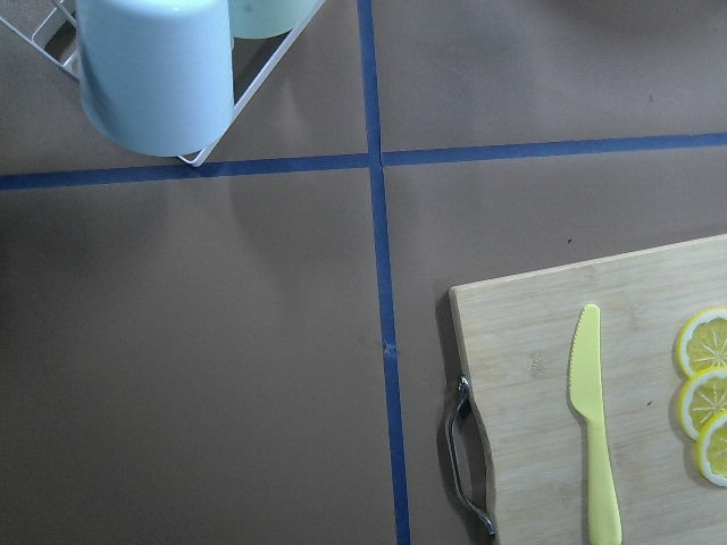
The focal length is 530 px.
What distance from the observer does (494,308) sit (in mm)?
369

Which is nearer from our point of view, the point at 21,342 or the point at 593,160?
the point at 21,342

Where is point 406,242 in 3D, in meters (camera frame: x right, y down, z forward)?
(0.030, -0.024, 0.376)

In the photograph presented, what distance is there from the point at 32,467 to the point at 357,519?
0.23 m

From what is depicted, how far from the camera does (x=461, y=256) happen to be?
37.9cm

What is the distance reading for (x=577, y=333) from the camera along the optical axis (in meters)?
0.37

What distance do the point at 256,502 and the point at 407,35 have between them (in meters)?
0.35

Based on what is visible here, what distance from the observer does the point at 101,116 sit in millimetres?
253

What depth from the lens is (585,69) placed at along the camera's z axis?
1.261ft

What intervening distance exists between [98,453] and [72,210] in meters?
0.17

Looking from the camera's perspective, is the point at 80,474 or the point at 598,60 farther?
the point at 598,60

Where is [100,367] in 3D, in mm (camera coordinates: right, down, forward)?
(-180, 63, 361)

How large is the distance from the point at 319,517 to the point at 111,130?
0.28 m

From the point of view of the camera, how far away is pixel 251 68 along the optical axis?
36.4 cm

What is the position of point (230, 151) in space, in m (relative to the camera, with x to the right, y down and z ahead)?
(-0.093, -0.086, 0.367)

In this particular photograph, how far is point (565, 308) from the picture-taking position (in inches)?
14.64

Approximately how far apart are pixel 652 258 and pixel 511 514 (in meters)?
0.21

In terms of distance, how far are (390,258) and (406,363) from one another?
0.08m

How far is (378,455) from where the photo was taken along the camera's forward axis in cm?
37.5

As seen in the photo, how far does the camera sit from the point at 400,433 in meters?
0.38

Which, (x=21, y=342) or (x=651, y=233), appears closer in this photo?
(x=21, y=342)
